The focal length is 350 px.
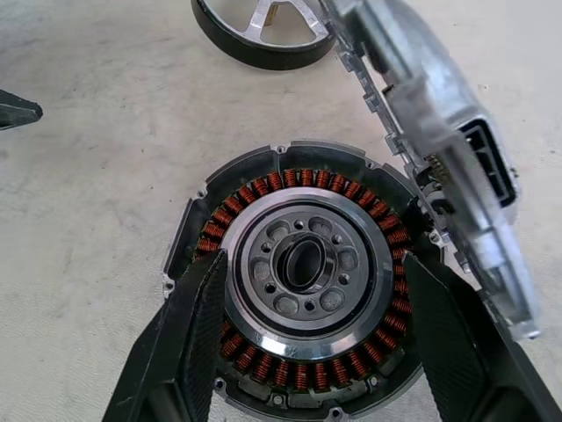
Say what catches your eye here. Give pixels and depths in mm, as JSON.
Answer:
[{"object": "motor housing", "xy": [303, 179], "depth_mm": 129}]

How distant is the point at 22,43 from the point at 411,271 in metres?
0.236

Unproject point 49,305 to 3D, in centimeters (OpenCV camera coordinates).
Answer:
(-8.9, 3.7, 13.5)

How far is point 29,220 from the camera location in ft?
0.496

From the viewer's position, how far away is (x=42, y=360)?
0.126 m

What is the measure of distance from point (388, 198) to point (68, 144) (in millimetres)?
149

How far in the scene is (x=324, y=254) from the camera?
0.116 m

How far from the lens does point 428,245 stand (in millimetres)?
117

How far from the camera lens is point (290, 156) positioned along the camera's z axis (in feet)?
0.442

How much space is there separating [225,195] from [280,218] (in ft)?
0.086

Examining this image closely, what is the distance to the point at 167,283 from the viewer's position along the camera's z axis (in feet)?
0.366

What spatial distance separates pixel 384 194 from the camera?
0.130m

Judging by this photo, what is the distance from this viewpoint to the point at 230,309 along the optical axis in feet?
0.365

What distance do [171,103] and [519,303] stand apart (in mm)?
165

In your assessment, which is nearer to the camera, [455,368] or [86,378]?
[455,368]

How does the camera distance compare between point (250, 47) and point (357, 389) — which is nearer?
point (357, 389)

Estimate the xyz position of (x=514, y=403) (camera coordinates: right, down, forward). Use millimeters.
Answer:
(40, 32, 58)

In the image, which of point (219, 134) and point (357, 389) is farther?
point (219, 134)
